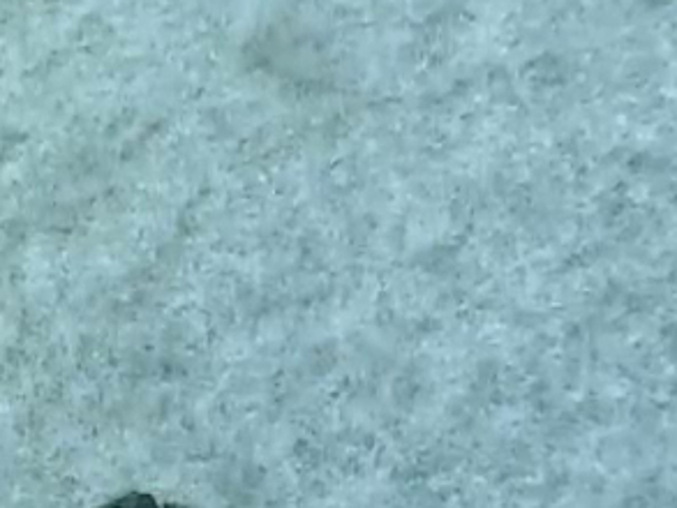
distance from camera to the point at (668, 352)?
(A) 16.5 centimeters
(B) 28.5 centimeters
A

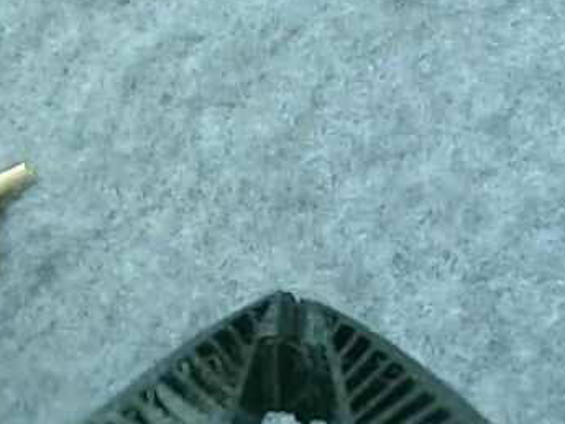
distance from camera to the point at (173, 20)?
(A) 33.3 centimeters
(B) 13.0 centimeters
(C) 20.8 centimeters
C

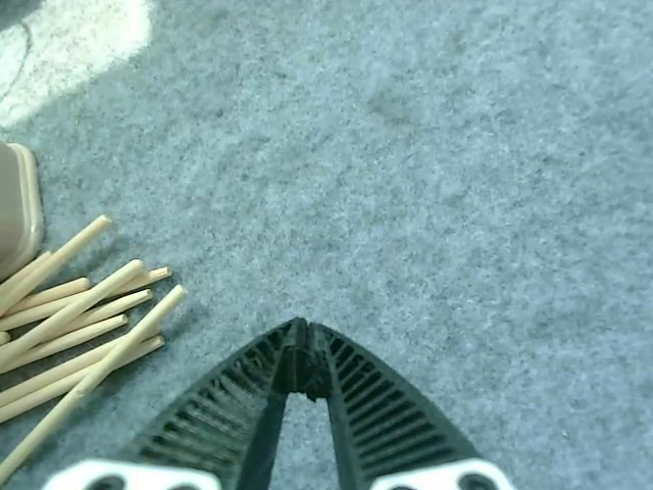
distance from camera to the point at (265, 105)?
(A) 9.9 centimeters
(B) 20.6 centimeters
B

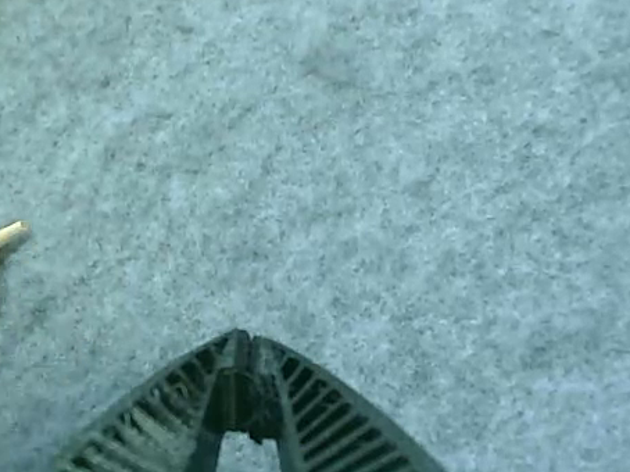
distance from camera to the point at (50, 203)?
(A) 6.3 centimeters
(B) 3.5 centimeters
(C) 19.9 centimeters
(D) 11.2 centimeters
C

